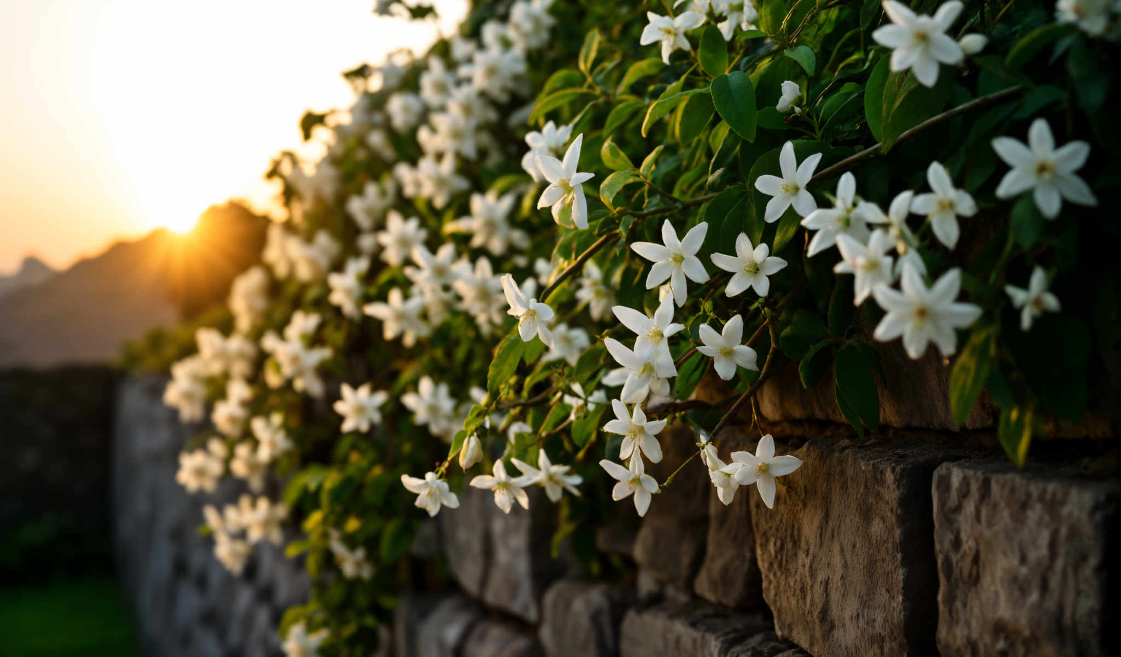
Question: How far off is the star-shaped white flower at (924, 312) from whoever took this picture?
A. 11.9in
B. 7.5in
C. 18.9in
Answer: C. 18.9in

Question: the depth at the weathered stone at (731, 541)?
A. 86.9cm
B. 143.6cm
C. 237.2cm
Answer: A. 86.9cm

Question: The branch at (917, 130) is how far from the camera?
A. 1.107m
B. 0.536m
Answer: B. 0.536m

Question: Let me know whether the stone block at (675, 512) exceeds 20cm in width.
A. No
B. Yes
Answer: A. No

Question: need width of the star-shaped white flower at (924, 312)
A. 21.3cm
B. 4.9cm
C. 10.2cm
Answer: B. 4.9cm

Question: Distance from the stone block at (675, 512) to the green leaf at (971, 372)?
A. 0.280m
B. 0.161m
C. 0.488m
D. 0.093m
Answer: C. 0.488m

